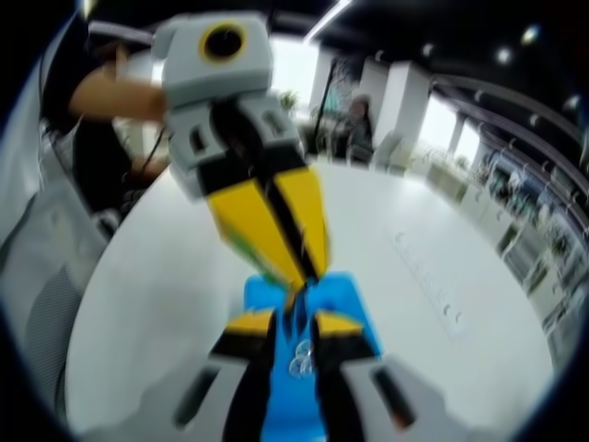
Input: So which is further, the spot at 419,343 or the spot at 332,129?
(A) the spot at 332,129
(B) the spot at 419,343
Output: (A) the spot at 332,129
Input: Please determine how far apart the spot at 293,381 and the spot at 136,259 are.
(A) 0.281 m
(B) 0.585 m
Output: (A) 0.281 m
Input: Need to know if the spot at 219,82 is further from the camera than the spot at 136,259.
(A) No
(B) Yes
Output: (A) No
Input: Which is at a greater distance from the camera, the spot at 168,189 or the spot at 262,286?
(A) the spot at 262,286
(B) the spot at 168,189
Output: (B) the spot at 168,189
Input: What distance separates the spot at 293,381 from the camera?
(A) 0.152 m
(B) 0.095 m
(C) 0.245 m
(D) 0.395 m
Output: (A) 0.152 m
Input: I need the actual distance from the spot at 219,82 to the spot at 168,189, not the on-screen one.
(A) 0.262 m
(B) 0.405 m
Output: (B) 0.405 m
